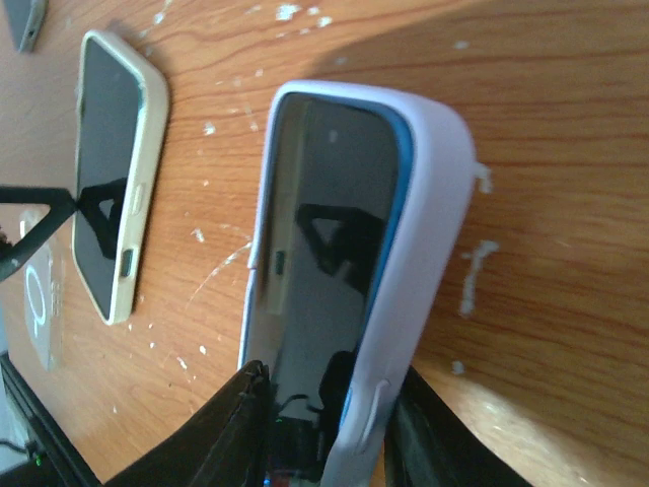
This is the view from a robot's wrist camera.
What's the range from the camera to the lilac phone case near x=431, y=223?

About 7.4 cm.

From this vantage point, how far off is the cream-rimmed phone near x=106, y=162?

About 20.1 cm.

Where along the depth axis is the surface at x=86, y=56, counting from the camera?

About 19.8 cm.

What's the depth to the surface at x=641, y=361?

About 7.5 cm.

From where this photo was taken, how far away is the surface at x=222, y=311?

About 17.1 cm.

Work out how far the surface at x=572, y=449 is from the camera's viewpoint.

About 8.5 cm.

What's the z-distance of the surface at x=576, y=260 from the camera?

About 8.0 cm.

